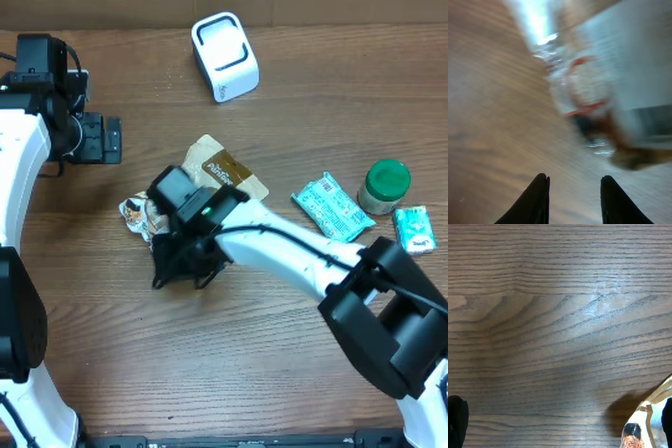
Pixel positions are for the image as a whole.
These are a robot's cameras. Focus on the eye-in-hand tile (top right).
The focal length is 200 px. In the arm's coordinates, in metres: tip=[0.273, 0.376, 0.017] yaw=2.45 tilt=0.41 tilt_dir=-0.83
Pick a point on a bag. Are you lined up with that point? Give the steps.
Bag: pixel (664, 81)
Spot straight below the gripper: (598, 156)
Gap right in the image: about 0.029 m
Gap up in the image: about 0.048 m
Image right, in the arm's axes = (cos(yaw), sin(yaw)) = (cos(2.45), sin(2.45)) = (-0.770, 0.638)
Image up, in the arm's axes = (-sin(yaw), cos(yaw)) = (-0.638, -0.770)
Move = gap right * image right + gap up * image up = 0.029 * (-0.770, 0.638) + 0.048 * (-0.638, -0.770) = (-0.053, -0.018) m
Goal = tip + move = (0.273, 0.376) + (-0.053, -0.018) = (0.220, 0.358) m
Distance to move = sqrt((-0.053)^2 + (-0.018)^2) = 0.056 m
Lined up (within 0.02 m)? 0.056 >= 0.02, so no
